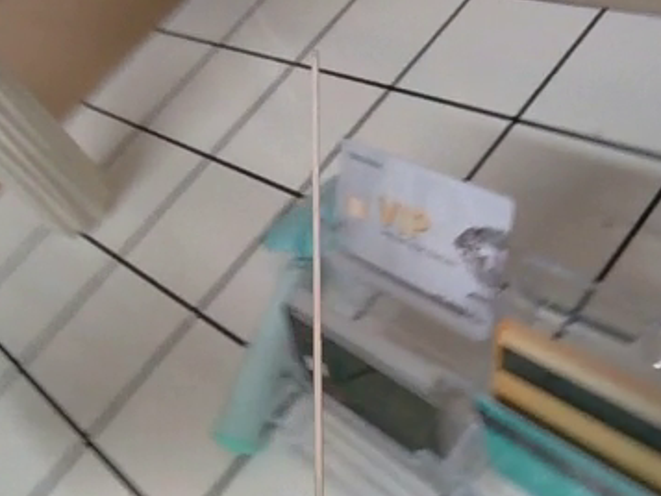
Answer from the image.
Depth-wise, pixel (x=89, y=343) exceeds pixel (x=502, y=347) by 22.2 centimeters.
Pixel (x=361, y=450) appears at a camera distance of 34.6 centimeters.
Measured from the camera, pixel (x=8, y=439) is 44.8 centimeters away.
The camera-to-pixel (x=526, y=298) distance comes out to 36.2 centimeters.
